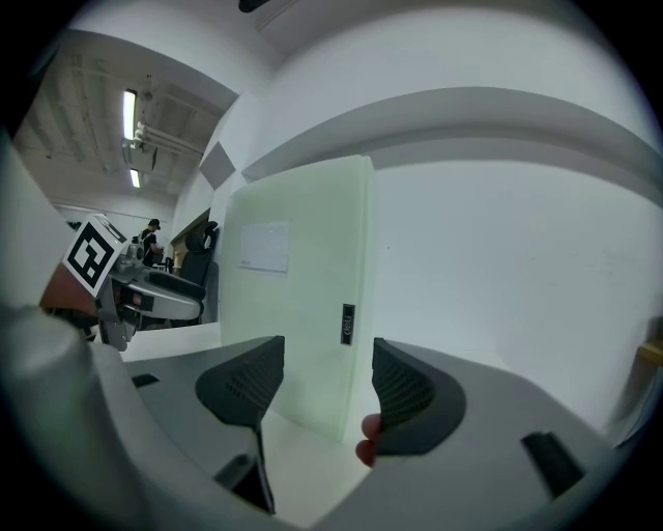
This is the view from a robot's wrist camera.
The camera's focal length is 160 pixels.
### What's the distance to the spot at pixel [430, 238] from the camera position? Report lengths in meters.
0.401 meters

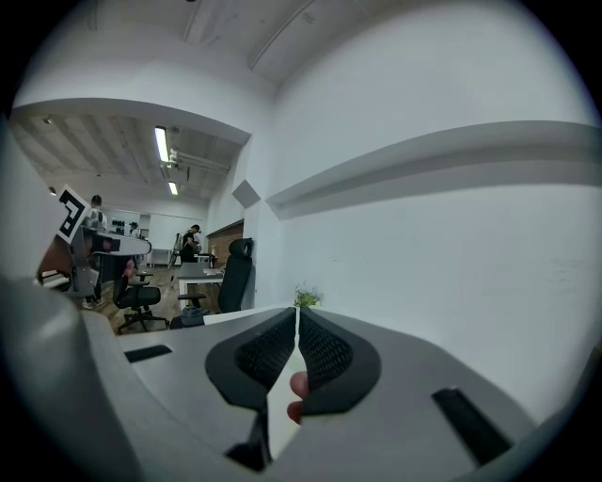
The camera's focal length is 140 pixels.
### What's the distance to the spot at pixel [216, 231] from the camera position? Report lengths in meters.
3.085 meters

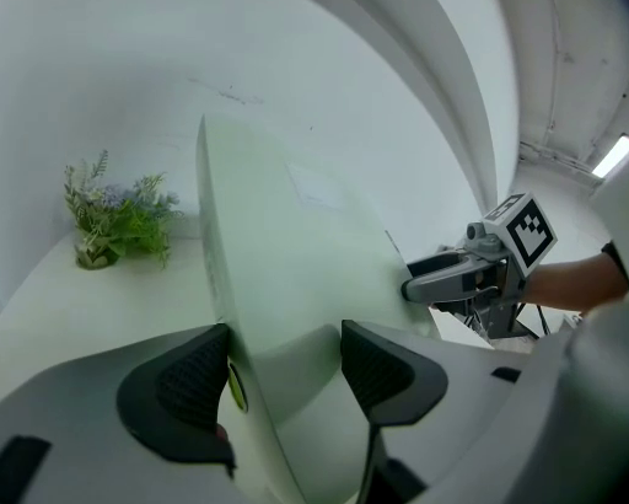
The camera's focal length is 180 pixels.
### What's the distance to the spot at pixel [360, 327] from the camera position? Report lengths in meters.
0.091 meters

